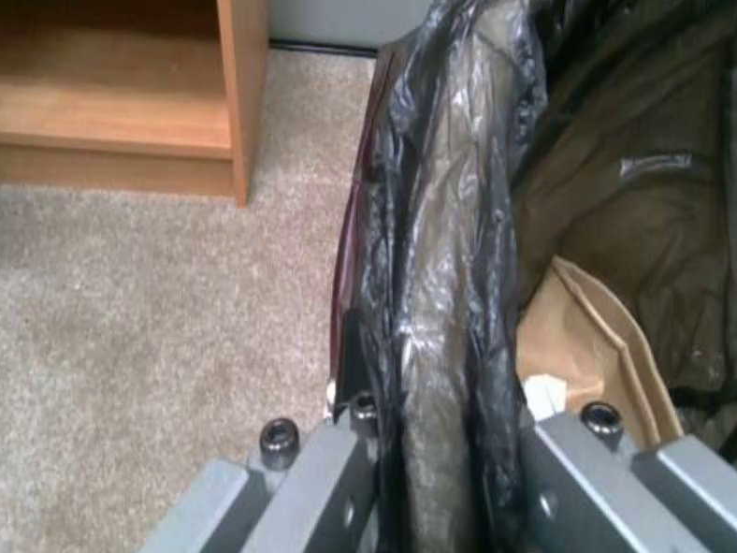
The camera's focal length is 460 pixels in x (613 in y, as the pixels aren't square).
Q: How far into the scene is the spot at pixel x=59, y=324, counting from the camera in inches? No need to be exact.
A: about 19 inches
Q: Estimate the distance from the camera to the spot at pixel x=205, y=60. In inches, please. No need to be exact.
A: about 26 inches
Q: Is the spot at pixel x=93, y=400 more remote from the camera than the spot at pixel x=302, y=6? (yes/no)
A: no
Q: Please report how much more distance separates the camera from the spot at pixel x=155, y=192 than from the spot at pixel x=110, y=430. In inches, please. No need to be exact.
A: about 7 inches
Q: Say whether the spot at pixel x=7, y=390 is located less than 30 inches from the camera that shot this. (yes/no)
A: yes
